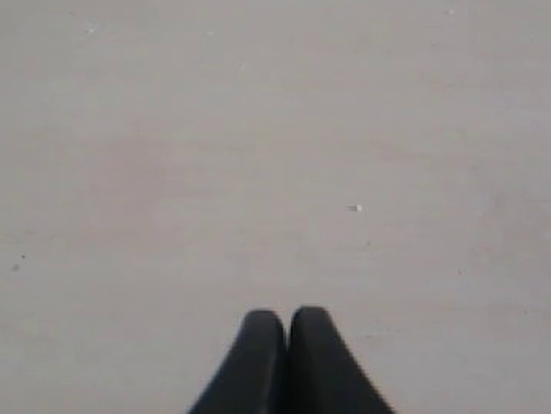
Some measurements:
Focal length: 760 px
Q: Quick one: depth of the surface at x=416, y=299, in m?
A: 0.373m.
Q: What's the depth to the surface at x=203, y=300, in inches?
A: 14.6in.
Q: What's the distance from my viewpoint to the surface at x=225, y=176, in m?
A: 0.451m.
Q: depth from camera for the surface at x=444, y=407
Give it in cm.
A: 32.4cm.
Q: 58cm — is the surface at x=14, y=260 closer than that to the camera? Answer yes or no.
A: Yes.
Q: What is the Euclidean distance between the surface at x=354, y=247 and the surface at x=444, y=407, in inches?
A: 4.1in.
